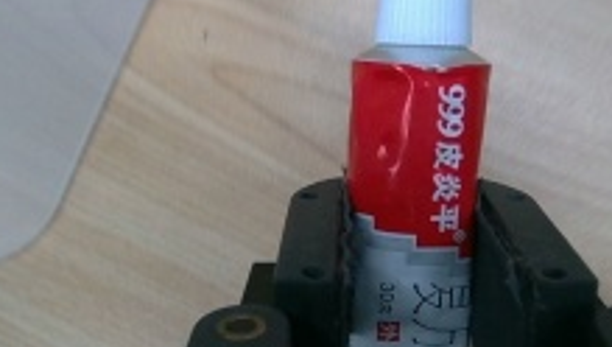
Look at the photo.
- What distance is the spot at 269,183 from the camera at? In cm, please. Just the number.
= 14.7
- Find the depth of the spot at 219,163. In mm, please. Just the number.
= 149
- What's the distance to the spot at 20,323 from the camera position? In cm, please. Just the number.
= 15.9
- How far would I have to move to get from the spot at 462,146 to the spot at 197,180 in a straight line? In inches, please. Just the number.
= 3.1
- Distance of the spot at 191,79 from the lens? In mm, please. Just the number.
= 150
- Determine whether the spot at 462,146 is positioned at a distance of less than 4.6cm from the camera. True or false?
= false
